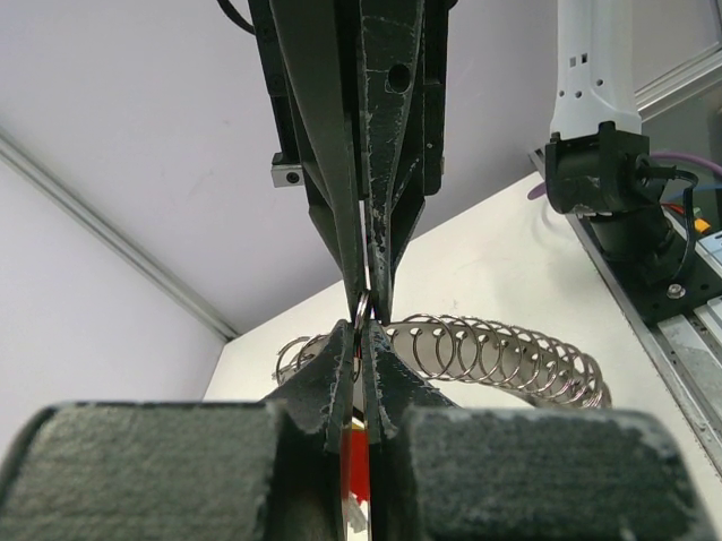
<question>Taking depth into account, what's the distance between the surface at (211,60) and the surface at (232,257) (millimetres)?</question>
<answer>Around 365 millimetres.</answer>
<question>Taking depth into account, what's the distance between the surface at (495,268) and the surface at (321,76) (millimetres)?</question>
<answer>Around 474 millimetres.</answer>
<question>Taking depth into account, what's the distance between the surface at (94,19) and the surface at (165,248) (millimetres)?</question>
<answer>Around 402 millimetres.</answer>
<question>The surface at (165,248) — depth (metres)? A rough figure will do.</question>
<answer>The surface at (165,248) sits about 0.88 metres away.</answer>
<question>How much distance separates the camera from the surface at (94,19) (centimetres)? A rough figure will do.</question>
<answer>The camera is 63 centimetres from the surface at (94,19).</answer>
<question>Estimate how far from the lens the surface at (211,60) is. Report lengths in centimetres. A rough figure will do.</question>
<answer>Roughly 66 centimetres from the viewpoint.</answer>
